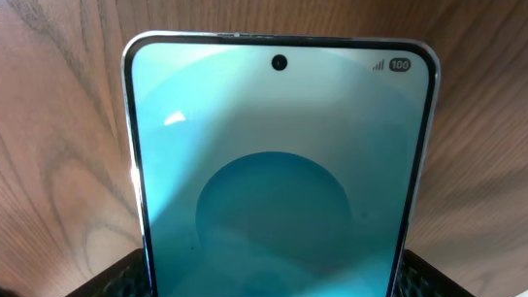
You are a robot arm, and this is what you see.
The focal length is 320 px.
Query: In the camera image, is it false that the phone isn't on the bright light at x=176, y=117's right?
Result: Yes.
Query: If I crop a thin strip at a time from the left side, which of the phone or the bright light stays in the picture longer?
Result: The phone.
